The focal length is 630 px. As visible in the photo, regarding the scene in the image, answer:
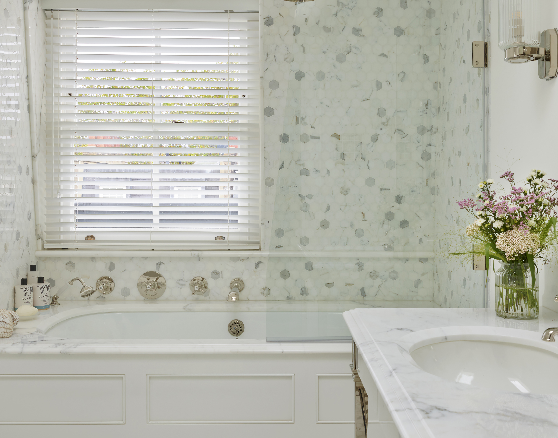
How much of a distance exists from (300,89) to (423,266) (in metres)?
0.80

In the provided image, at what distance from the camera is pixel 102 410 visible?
8.06 ft

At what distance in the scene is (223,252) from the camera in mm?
3420

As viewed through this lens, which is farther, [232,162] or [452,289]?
[232,162]

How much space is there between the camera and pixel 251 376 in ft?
7.88

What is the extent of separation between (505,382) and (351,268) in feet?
3.43

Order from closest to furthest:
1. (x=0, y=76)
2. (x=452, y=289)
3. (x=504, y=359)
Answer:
(x=504, y=359)
(x=452, y=289)
(x=0, y=76)

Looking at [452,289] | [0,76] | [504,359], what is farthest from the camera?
[0,76]

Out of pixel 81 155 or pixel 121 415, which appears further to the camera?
pixel 81 155

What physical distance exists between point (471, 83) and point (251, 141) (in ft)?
4.60

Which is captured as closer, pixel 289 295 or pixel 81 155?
pixel 289 295

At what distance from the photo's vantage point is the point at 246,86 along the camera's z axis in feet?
11.4

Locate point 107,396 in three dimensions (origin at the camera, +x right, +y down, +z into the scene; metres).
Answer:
(-0.65, 0.68, 2.46)

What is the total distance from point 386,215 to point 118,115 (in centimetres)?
182

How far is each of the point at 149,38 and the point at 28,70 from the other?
0.64 m

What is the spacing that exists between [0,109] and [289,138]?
1527 mm

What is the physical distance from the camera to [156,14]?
350 cm

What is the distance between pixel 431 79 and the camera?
231 centimetres

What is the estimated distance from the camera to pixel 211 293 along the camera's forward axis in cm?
343

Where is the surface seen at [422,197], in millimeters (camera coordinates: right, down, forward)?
(536, -80, 2308)

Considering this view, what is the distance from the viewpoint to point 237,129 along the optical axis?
3465 millimetres

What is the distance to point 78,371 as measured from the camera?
247 cm

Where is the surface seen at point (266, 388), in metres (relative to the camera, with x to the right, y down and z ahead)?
(-0.05, 0.65, 2.40)
